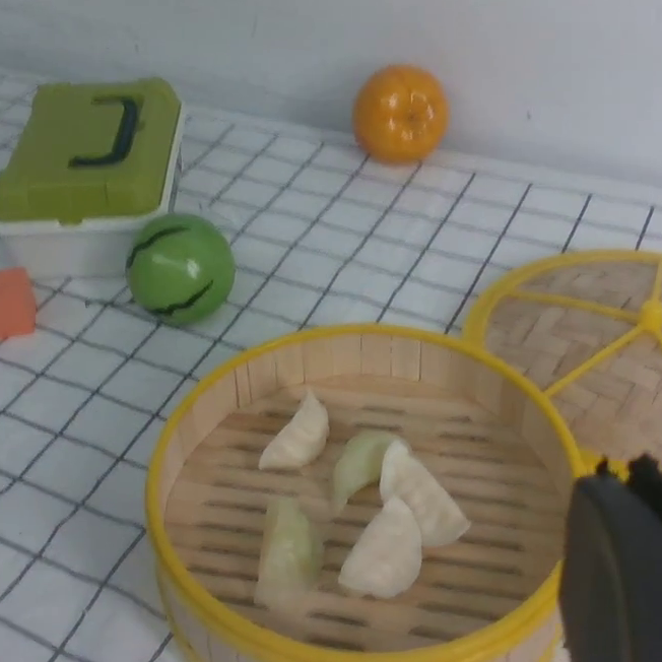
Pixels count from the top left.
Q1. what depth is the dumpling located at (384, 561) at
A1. 45.2 cm

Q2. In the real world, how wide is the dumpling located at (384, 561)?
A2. 3.3 cm

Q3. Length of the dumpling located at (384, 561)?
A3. 4.7 cm

